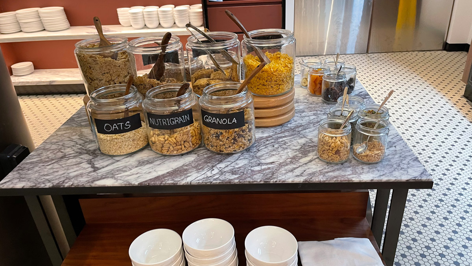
> the depth at the chalkboard label at pixel (170, 119)?
4.6 ft
> Could you estimate how far the white cloth napkin at pixel (339, 252) is from the camera?
4.7 ft
> Report the depth value at pixel (316, 72).
6.0 ft
> Could you check which is nearer to the camera, pixel (380, 129) or the black metal table leg at pixel (44, 229)?
Pixel (380, 129)
